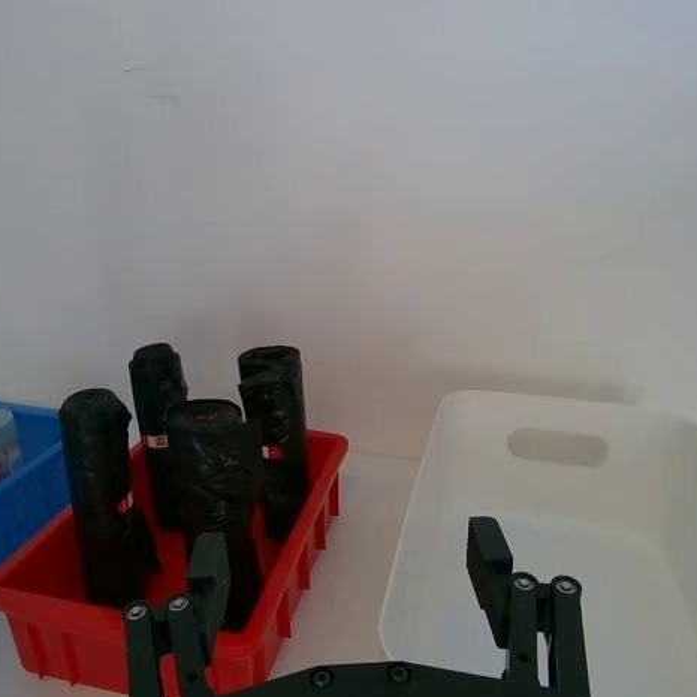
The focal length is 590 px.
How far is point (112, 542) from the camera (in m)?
0.39
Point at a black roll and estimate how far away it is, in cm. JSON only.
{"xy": [271, 373], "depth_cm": 42.7}
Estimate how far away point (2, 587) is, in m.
0.35
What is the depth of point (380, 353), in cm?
58.1
